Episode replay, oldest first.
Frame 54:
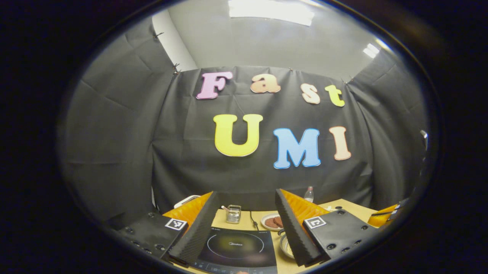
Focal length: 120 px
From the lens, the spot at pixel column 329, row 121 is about 844 millimetres away.
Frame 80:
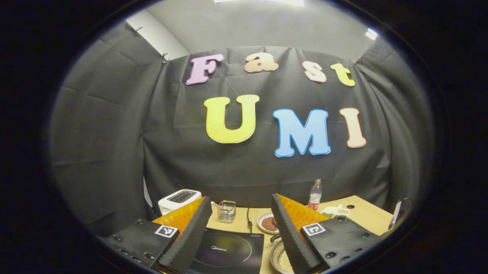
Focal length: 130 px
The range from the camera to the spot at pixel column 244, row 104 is 773 millimetres.
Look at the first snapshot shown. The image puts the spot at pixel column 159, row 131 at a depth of 821 millimetres.
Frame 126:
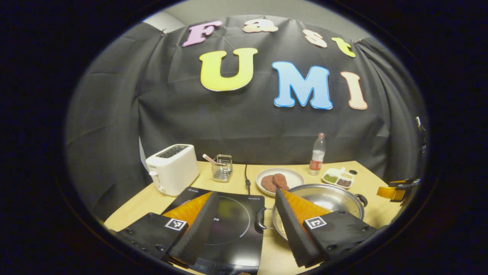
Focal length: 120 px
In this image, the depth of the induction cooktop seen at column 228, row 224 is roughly 227 millimetres.
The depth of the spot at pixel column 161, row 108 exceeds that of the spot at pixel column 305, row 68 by 98 millimetres.
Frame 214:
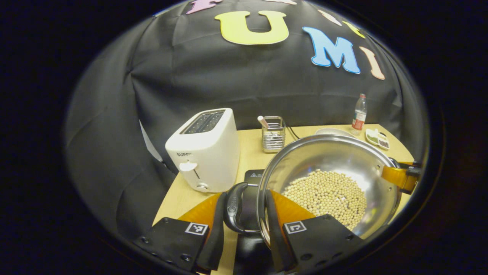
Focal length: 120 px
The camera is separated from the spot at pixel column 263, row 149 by 415 millimetres.
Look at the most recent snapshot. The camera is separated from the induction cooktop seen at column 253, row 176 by 257 millimetres.
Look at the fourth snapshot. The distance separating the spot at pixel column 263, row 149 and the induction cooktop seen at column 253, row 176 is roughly 174 millimetres.
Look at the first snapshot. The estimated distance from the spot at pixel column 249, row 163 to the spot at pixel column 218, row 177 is 237 millimetres.
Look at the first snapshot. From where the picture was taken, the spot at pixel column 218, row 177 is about 766 millimetres away.
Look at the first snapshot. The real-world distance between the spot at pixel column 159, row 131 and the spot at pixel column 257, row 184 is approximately 887 millimetres.
